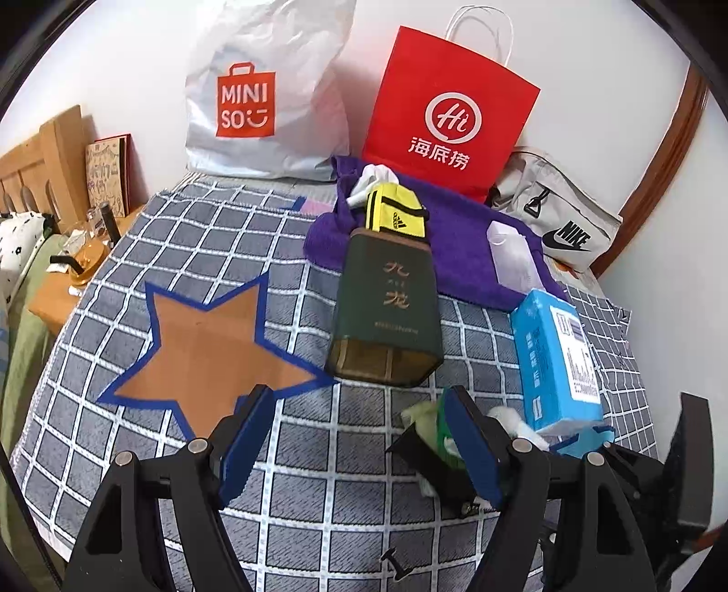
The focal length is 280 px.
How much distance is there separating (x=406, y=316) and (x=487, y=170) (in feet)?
1.14

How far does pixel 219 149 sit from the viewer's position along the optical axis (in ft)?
1.00

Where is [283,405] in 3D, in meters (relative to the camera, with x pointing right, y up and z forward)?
(-0.057, -0.067, 0.199)

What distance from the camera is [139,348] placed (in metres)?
0.18

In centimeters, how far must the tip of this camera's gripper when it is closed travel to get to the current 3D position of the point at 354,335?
5.4

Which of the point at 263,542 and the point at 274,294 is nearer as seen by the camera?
the point at 263,542

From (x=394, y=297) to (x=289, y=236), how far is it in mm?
161

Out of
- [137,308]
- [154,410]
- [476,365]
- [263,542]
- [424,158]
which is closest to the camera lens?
[263,542]

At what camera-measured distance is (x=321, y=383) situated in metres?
0.22

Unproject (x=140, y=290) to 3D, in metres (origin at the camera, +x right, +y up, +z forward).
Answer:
(-0.213, 0.026, 0.211)

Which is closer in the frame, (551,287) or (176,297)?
(176,297)

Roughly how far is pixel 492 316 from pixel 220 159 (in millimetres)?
431

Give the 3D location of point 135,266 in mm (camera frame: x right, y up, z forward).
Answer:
(-237, 53, 222)

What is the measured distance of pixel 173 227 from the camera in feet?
0.88

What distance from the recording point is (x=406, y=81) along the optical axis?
0.28 metres

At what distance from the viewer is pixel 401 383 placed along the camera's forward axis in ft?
0.75

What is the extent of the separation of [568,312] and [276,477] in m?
0.35

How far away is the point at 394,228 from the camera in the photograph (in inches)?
12.32

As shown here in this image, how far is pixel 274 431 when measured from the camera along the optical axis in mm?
185

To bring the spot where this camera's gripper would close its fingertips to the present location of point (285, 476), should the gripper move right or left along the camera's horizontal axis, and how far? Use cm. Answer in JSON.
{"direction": "left", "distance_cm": 5.1}

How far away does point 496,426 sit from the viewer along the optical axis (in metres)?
0.08

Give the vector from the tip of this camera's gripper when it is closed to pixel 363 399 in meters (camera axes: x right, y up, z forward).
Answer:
(0.003, -0.031, 0.088)

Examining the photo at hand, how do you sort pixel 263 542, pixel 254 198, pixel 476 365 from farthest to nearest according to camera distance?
pixel 254 198
pixel 476 365
pixel 263 542

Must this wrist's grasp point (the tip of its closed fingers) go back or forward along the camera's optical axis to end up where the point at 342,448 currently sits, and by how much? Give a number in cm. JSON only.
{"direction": "forward", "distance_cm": 6.0}

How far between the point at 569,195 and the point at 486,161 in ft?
0.62

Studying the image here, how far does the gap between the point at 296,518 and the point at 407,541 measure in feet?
0.27

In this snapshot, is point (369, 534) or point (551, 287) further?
point (551, 287)
